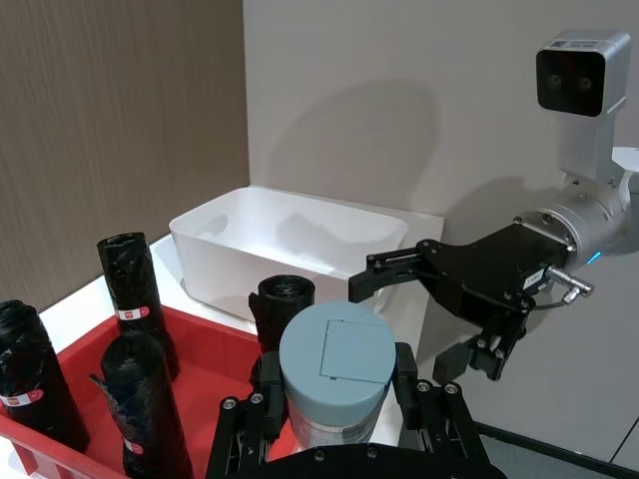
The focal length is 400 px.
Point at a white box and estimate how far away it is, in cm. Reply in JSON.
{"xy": [252, 235], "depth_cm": 69.6}
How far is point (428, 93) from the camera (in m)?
0.798
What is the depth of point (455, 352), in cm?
20.5
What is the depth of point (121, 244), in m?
0.378
